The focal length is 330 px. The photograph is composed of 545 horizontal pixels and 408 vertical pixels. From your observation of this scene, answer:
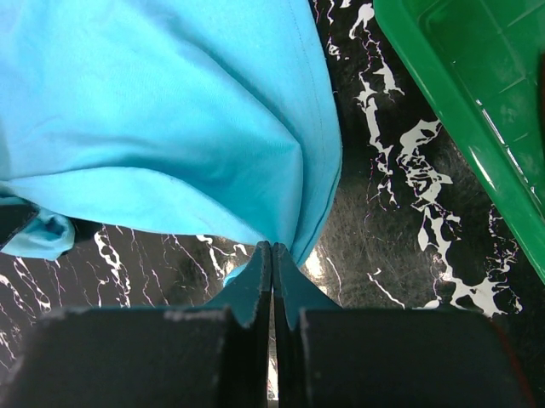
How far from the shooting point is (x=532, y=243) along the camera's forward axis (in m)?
0.142

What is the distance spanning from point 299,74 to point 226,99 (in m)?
0.052

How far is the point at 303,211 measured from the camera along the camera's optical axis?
205 mm

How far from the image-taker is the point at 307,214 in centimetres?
20.3

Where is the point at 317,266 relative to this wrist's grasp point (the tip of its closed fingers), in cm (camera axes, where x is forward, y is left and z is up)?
(10.8, -3.4, -2.6)

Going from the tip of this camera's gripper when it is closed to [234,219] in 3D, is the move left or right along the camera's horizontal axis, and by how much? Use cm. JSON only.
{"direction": "left", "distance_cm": 2.7}

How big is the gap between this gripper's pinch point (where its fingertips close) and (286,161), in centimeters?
8.4

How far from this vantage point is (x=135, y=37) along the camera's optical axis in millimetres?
247

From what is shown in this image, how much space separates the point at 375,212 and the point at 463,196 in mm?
54

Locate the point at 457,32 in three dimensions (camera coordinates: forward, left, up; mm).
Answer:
(180, -99, 96)

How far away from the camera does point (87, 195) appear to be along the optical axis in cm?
30.2

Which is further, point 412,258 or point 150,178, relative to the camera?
point 150,178

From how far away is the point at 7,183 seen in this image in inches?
12.46

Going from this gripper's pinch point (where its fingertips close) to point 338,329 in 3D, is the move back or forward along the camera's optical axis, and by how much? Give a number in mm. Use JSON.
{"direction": "back", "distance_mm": 116}

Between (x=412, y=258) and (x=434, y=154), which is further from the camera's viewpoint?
(x=412, y=258)

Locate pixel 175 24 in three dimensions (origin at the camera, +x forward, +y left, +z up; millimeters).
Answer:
(233, 71, 130)

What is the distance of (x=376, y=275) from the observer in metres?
0.241

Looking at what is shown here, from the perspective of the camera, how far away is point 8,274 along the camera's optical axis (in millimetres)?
431

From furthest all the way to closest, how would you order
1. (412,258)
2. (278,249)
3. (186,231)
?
1. (186,231)
2. (412,258)
3. (278,249)

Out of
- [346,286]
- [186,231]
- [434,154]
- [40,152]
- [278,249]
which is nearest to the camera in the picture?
[278,249]

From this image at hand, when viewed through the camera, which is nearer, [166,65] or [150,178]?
[166,65]

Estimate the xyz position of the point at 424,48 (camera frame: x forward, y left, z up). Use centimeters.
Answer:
(13.9, -6.3, 6.7)

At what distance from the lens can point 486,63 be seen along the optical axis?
0.588 ft

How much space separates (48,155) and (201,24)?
198 millimetres

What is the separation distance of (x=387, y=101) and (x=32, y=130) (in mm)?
323

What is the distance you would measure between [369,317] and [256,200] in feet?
0.627

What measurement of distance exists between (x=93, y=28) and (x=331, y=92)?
0.201 metres
